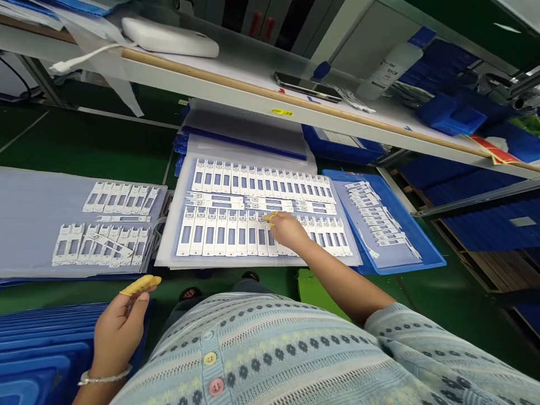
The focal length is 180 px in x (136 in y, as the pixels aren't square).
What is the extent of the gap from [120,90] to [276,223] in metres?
0.45

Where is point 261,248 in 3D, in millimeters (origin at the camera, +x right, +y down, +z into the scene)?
(-22, 146, 419)

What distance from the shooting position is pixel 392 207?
3.107ft

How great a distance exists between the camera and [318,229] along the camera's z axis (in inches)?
20.65

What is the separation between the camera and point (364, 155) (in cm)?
134.1

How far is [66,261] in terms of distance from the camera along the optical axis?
15.61 inches

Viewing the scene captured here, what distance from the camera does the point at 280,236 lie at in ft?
1.24

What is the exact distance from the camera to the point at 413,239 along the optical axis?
2.909 ft

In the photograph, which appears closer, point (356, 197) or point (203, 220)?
point (203, 220)

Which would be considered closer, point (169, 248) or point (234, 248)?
point (169, 248)

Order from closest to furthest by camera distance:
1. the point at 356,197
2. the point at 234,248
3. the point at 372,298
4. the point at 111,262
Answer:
the point at 372,298, the point at 234,248, the point at 111,262, the point at 356,197

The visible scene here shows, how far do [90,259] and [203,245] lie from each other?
0.35 meters

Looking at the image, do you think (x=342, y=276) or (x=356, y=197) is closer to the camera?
(x=342, y=276)

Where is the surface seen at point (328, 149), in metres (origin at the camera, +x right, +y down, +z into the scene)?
(0.369, -0.457, 1.194)

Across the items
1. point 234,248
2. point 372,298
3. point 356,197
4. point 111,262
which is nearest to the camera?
point 372,298

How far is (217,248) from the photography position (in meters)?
0.38

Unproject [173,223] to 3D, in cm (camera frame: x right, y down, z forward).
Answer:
(-21.7, 6.2, 37.2)

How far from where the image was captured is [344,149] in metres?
1.26

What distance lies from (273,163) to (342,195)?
41.1cm

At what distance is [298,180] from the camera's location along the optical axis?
1.982 ft

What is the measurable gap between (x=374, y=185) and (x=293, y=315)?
0.99 meters

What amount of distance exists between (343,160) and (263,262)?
1.17 meters

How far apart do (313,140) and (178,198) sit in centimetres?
99.1
